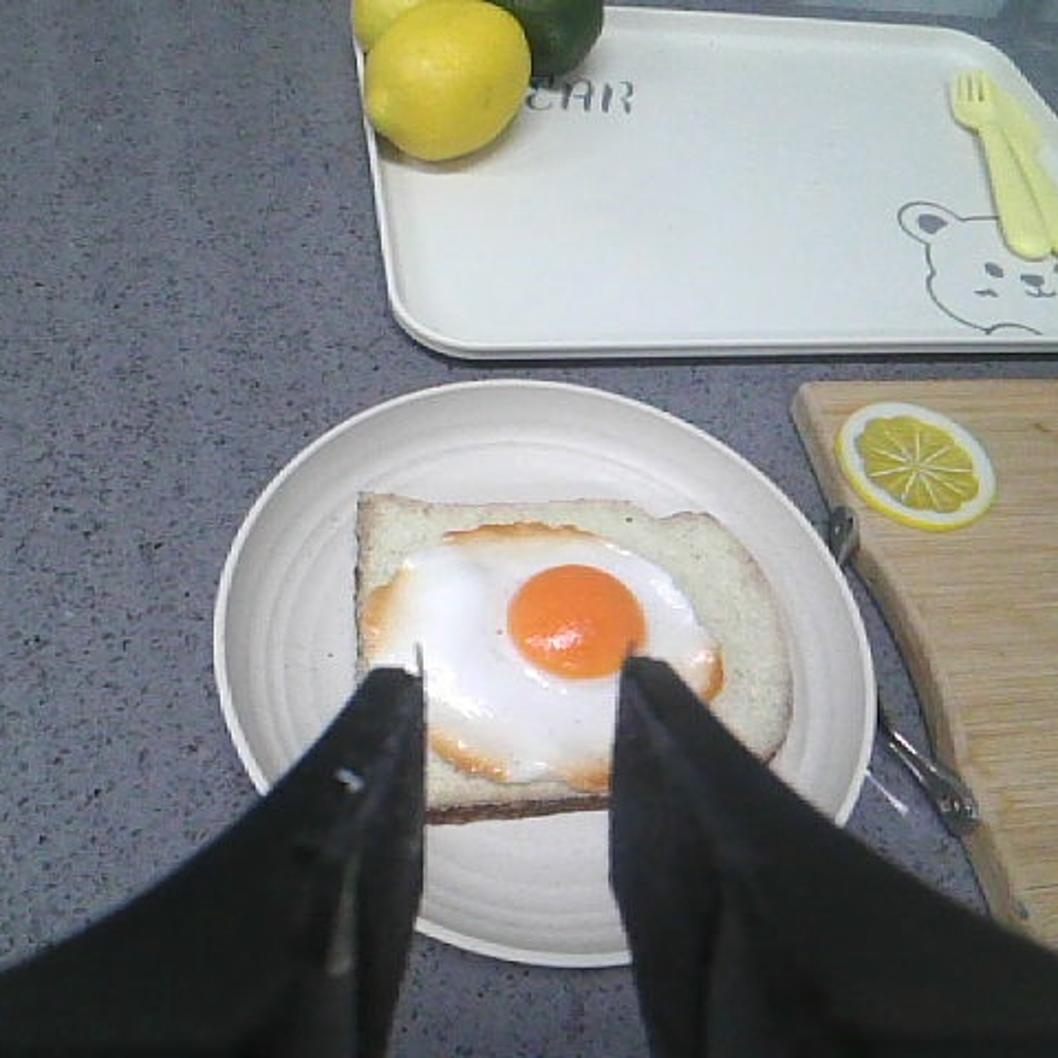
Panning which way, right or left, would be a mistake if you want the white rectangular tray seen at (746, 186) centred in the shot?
Left.

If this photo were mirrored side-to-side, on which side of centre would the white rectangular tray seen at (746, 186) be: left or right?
Left.

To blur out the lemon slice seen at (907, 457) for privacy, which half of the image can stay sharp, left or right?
Left.

